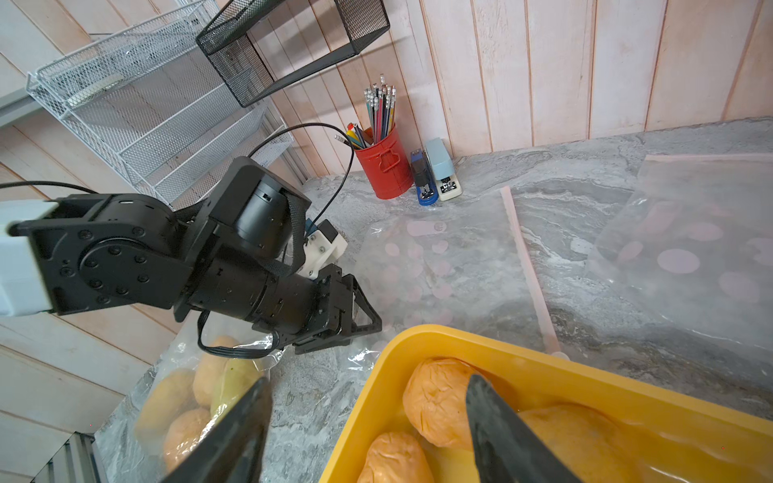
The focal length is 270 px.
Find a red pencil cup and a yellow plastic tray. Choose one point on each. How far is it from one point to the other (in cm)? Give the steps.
Red pencil cup: at (382, 158), depth ≈ 51.7 cm
Yellow plastic tray: at (685, 446), depth ≈ 17.9 cm
Difference across the image ≈ 32.9 cm
Depth difference = 51.7 - 17.9 = 33.8 cm
Distance = √(difference across the image² + depth difference²) = √(32.9² + 33.8²) = 47.2 cm
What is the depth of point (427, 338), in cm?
26.2
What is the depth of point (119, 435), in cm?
46.3
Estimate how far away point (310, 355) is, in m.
0.40
